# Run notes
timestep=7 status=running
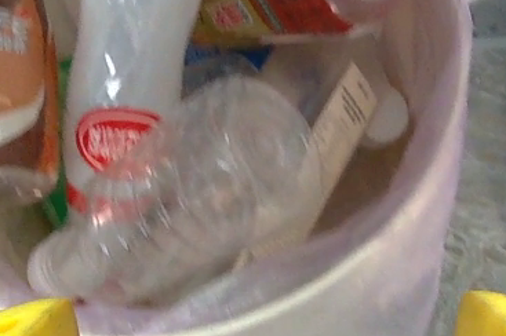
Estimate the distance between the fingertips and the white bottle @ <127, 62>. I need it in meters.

0.171

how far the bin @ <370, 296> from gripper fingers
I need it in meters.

0.107

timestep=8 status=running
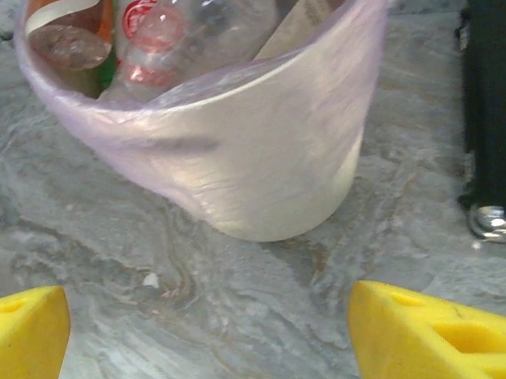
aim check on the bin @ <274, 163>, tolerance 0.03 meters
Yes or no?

no

